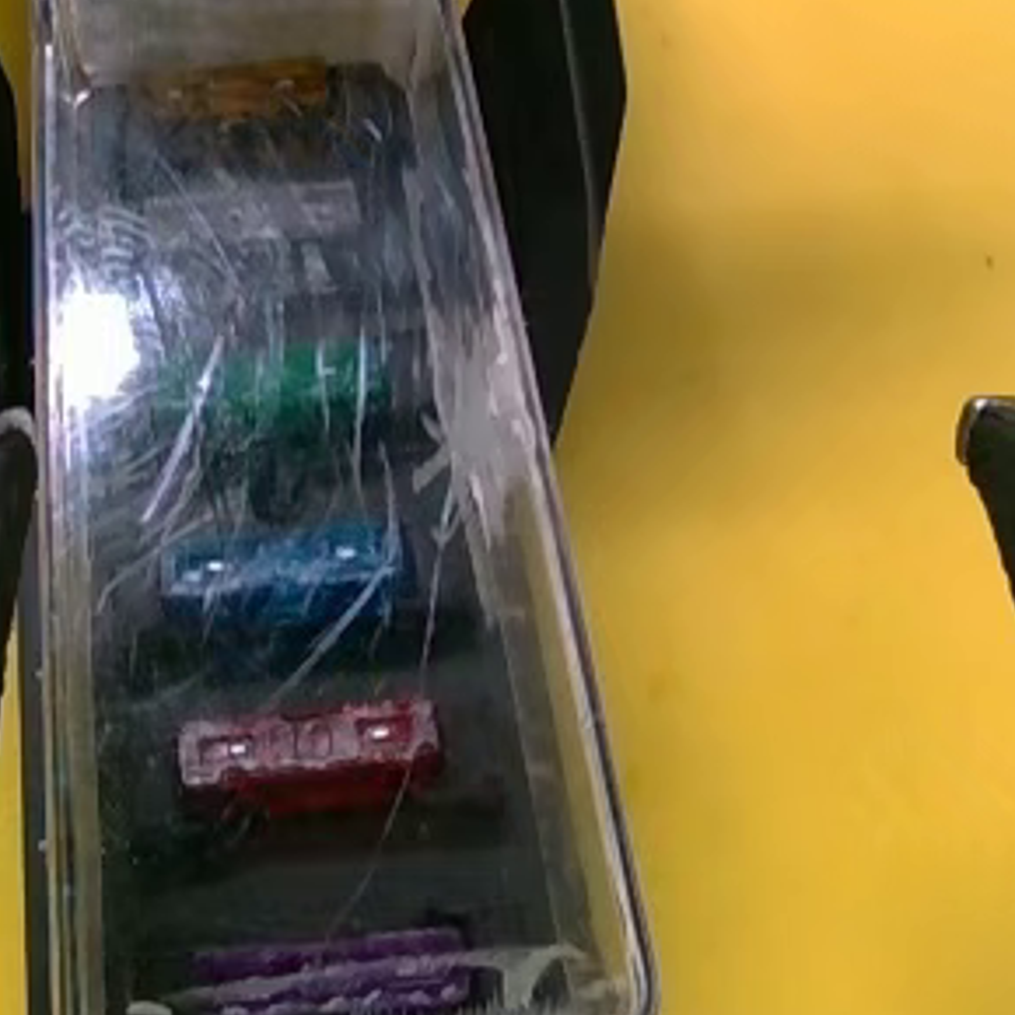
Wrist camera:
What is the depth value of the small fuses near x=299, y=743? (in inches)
4.3
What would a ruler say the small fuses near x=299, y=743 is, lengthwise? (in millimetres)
20
